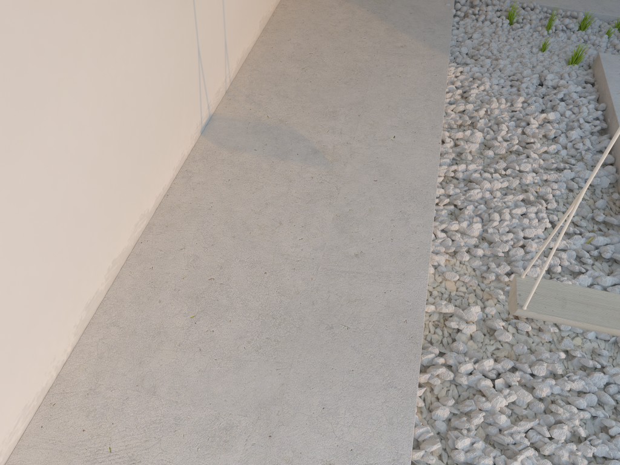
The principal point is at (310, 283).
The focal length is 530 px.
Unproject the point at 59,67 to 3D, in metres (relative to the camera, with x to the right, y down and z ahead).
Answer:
(-0.62, -0.53, 1.32)

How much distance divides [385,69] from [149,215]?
63.4 inches

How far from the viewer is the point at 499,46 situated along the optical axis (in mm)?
3193

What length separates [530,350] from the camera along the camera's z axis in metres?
1.85

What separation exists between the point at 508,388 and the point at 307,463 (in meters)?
0.71

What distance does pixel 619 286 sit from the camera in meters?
2.02

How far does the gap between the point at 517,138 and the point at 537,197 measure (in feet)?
1.30

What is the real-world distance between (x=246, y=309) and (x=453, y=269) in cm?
82

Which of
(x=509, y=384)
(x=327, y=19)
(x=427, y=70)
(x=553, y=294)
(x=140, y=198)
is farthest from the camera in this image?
(x=327, y=19)

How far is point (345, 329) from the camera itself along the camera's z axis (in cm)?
179

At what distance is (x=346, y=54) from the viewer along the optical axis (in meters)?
2.97

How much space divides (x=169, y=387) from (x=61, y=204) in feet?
1.99

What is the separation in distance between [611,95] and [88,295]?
2.69m

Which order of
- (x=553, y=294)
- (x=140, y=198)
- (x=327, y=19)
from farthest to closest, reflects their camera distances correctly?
(x=327, y=19), (x=140, y=198), (x=553, y=294)

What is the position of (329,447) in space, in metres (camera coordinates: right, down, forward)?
(0.06, 0.47, 1.53)

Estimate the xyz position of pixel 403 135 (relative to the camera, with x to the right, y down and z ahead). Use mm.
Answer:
(441, -693, 2518)

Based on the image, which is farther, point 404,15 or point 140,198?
point 404,15

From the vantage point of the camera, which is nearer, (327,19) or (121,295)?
(121,295)

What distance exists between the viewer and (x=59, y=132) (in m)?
1.38

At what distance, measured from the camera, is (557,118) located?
2.74 metres

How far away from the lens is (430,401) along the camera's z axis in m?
1.70

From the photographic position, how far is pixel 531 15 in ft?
11.1

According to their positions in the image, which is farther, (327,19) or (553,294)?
(327,19)
